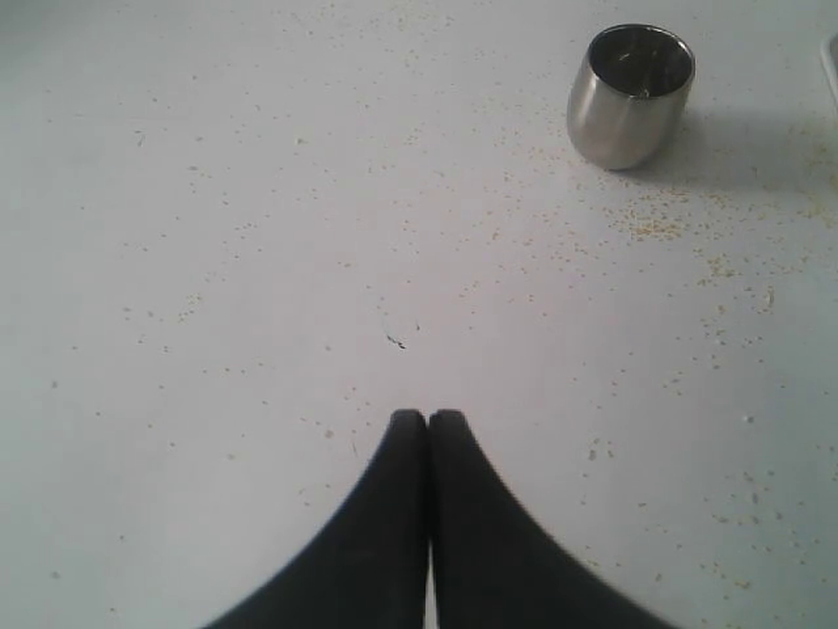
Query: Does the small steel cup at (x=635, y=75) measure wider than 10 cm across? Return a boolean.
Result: False
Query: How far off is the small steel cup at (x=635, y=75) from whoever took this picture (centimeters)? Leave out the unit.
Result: 44.5
